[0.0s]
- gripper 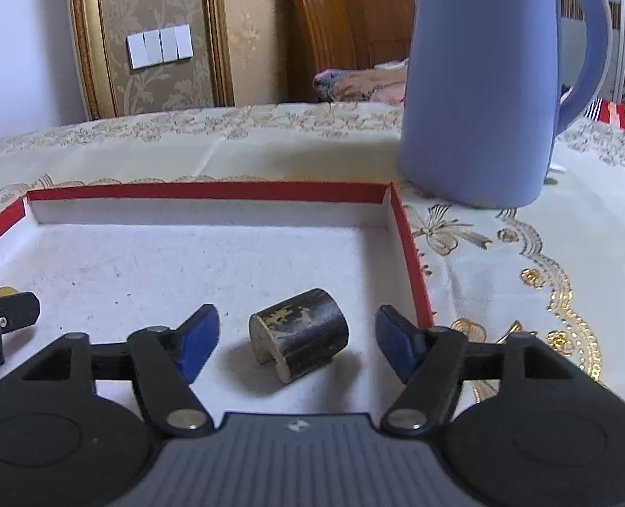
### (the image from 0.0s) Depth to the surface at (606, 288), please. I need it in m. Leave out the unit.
0.199

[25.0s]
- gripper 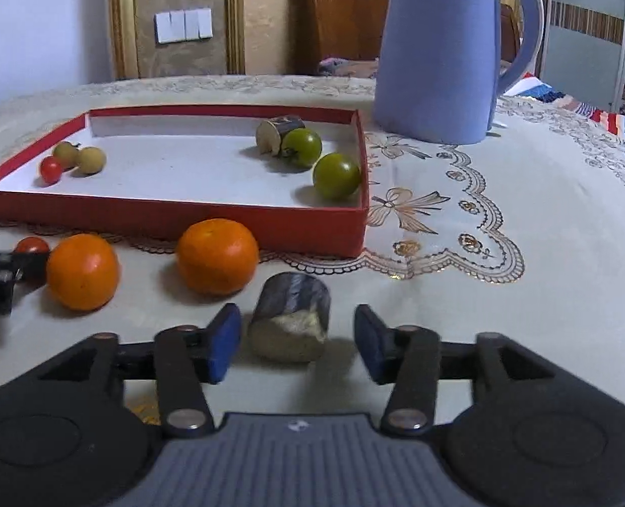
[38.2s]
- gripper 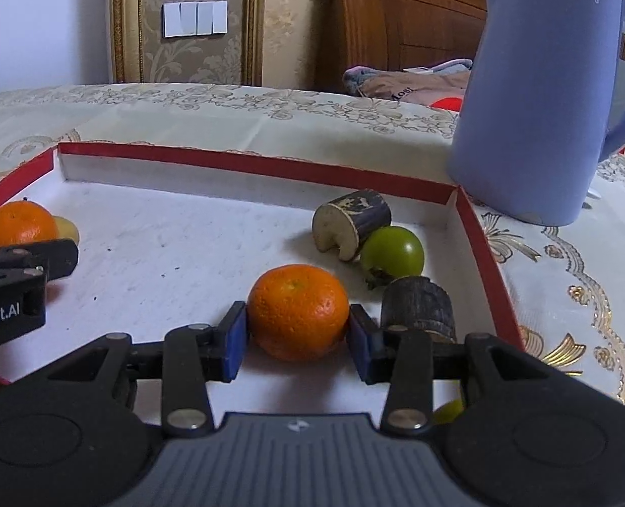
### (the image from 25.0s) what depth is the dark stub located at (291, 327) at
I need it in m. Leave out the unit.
0.141

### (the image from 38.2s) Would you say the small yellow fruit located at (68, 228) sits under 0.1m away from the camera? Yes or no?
no

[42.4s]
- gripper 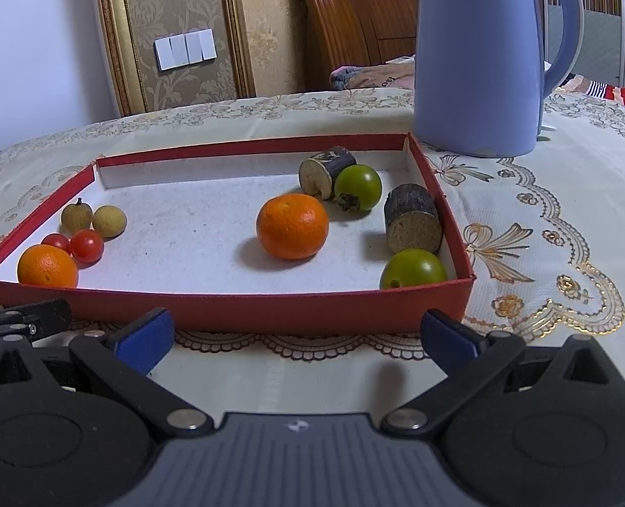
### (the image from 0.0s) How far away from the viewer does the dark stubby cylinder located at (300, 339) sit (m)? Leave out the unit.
0.151

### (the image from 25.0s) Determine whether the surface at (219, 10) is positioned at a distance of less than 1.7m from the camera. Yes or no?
yes

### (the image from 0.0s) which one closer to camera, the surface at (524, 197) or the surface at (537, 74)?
surface at (537, 74)

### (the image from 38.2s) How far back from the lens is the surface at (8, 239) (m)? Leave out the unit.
0.127

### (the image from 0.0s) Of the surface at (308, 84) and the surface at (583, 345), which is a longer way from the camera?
surface at (308, 84)

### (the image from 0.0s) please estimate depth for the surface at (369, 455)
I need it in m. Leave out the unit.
0.052

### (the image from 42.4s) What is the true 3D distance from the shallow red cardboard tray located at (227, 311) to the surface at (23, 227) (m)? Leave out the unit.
0.219

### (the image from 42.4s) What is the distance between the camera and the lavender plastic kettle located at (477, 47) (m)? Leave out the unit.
0.293

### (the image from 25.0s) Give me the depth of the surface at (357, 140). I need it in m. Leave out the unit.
0.328

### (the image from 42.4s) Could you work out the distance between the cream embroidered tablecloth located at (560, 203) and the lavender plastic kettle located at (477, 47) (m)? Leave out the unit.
0.165

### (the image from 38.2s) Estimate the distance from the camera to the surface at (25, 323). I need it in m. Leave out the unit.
0.097

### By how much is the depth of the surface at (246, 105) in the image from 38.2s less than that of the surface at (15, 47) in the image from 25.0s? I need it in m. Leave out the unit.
0.219

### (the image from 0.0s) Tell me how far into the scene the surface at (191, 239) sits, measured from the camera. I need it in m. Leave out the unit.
0.255

